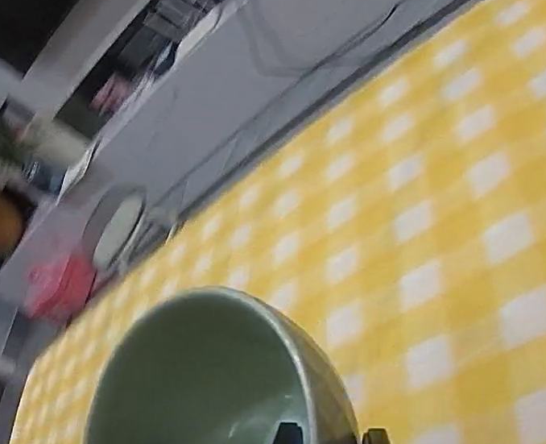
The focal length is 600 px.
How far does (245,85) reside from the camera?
180.2 centimetres

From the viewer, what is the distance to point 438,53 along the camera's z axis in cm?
49.8

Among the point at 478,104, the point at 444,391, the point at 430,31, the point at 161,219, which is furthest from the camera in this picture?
the point at 161,219

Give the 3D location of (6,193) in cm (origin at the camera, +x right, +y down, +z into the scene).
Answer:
(-116.6, -14.9, 245.5)

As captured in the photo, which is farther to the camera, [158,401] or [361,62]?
[361,62]

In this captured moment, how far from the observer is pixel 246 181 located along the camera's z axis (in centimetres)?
63.9

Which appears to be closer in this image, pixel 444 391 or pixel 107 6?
pixel 444 391

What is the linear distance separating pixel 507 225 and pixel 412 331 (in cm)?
8.4

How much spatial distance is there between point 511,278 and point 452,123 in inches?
6.17

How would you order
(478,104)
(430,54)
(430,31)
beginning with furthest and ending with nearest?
(430,31)
(430,54)
(478,104)

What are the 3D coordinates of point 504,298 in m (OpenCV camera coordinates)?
(0.124, 0.039, 0.305)

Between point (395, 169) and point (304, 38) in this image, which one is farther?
point (304, 38)

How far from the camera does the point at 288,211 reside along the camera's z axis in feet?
1.757

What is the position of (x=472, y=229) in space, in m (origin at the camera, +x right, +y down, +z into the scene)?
(0.121, 0.003, 0.353)

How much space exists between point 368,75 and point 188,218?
725mm

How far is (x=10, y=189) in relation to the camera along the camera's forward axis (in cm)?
244.5

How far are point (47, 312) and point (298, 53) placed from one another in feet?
4.479

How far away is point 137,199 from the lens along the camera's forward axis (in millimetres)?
1715

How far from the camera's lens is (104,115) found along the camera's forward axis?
2224 millimetres

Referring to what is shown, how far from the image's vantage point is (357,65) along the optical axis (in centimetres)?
156.5

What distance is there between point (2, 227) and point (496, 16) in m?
2.365

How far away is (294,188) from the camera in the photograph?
1.818 feet

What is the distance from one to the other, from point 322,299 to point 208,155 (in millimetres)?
1614
